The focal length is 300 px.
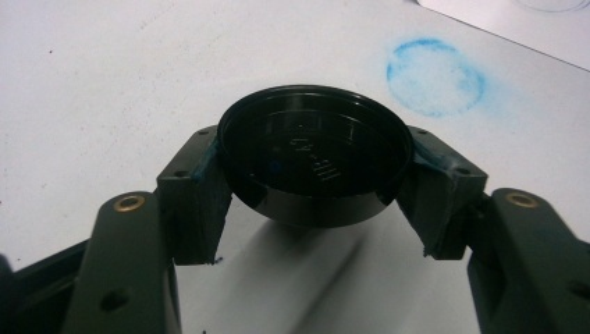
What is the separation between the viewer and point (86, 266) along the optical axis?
0.170 ft

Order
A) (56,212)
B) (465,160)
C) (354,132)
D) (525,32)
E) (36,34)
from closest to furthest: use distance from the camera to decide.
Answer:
(465,160) < (354,132) < (56,212) < (525,32) < (36,34)

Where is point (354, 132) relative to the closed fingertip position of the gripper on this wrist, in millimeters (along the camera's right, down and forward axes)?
(15, -7, -8)

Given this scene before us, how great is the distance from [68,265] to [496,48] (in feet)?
0.63

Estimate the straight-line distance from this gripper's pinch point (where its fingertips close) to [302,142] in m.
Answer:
0.008

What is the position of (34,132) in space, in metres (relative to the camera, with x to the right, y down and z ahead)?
(-0.133, -0.017, 0.152)

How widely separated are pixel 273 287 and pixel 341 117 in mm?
66

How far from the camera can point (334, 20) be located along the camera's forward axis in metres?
0.17

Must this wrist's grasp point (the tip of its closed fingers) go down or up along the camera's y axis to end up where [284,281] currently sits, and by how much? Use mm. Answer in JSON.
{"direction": "down", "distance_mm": 47}

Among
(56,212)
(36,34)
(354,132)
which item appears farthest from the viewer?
(36,34)

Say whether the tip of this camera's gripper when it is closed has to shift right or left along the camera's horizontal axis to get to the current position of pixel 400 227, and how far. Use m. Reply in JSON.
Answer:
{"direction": "right", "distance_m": 0.036}

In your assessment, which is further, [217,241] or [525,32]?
[525,32]

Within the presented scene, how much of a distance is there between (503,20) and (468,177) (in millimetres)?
141

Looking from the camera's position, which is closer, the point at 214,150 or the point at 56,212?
the point at 214,150

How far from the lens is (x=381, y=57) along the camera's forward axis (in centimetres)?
15.6

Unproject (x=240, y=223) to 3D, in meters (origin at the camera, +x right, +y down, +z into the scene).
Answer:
(-0.023, 0.023, 0.123)

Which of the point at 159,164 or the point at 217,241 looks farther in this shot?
the point at 159,164

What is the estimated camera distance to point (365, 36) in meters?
0.16

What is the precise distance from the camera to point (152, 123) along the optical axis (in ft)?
0.49

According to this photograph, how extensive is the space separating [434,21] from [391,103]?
0.204ft

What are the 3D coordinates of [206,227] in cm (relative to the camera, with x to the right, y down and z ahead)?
(-2.2, 1.5, 7.4)

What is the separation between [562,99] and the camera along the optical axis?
0.14m

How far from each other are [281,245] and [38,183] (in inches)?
4.66

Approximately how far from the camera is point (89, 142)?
0.15 m

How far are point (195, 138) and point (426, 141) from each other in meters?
0.07

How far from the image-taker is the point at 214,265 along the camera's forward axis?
117mm

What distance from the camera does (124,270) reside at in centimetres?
5.1
